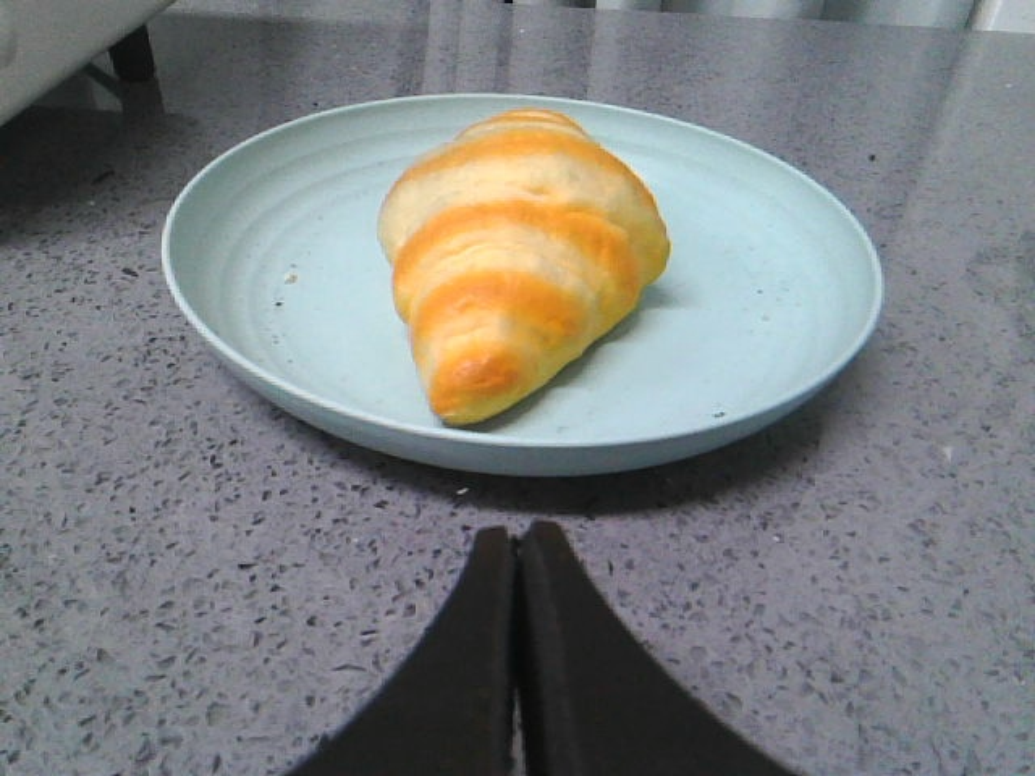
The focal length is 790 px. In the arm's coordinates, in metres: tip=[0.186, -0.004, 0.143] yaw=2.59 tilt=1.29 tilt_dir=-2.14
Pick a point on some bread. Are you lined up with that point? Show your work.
Bread: at (515, 261)
Going straight down, the gripper lands at: (522, 727)
Offset right in the picture ≈ -0.001 m
Offset up in the picture ≈ 0.098 m
Picture right, in the arm's axes = (cos(yaw), sin(yaw)) = (cos(2.59), sin(2.59)) = (-0.852, 0.524)
Picture up, in the arm's axes = (-sin(yaw), cos(yaw)) = (-0.524, -0.852)
Move = offset right * picture right + offset up * picture up = -0.001 * (-0.852, 0.524) + 0.098 * (-0.524, -0.852) = (-0.051, -0.084) m
New position = tip + move = (0.186, -0.004) + (-0.051, -0.084) = (0.135, -0.088) m
Length of the move = sqrt((-0.051)^2 + (-0.084)^2) = 0.098 m
Lined up (within 0.02 m)? 0.098 >= 0.02, so no
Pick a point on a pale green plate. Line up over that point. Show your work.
Pale green plate: at (760, 346)
Going straight down, the gripper lands at: (522, 727)
Offset right in the picture ≈ 0.071 m
Offset up in the picture ≈ 0.111 m
Picture right, in the arm's axes = (cos(yaw), sin(yaw)) = (cos(2.59), sin(2.59)) = (-0.852, 0.524)
Picture up, in the arm's axes = (-sin(yaw), cos(yaw)) = (-0.524, -0.852)
Move = offset right * picture right + offset up * picture up = 0.071 * (-0.852, 0.524) + 0.111 * (-0.524, -0.852) = (-0.119, -0.057) m
New position = tip + move = (0.186, -0.004) + (-0.119, -0.057) = (0.067, -0.061) m
Length of the move = sqrt((-0.119)^2 + (-0.057)^2) = 0.132 m
Lined up to begin with (within 0.02 m)? 0.132 >= 0.02, so no
